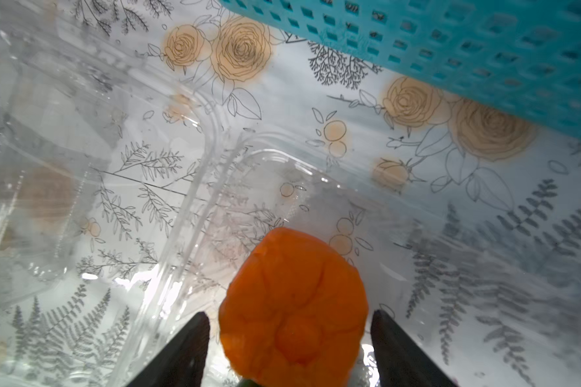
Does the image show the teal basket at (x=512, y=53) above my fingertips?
Yes.

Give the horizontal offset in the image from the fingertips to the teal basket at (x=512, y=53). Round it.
0.07 m to the right, more or less.

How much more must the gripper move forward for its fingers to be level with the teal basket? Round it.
It's 0.02 m.

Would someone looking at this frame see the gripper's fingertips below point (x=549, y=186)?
Yes.

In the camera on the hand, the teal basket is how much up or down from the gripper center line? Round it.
Around 0.10 m up, I think.

